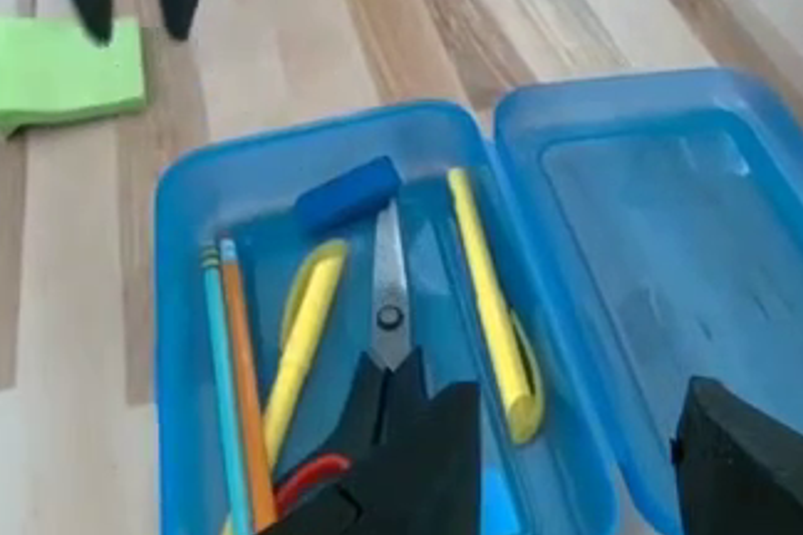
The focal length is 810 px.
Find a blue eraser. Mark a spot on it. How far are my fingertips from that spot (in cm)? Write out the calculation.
Where the fingertips would meet: at (583, 414), depth ≈ 10.9 cm
Blue eraser: at (355, 196), depth ≈ 36.5 cm
Forward = object depth − fingertip depth = 36.5 − 10.9 = 25.6 cm
Right of the fingertips ≈ -7.8 cm
Down from the fingertips ≈ -5.5 cm
Straight-line distance = √(forward² + right² + down²) = √(25.6² + (-7.8)² + (-5.5)²) = 27.3 cm
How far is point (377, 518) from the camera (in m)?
0.066
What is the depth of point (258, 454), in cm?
29.1
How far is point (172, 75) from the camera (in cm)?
44.7
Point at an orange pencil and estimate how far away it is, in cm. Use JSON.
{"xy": [244, 375], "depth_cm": 31.2}
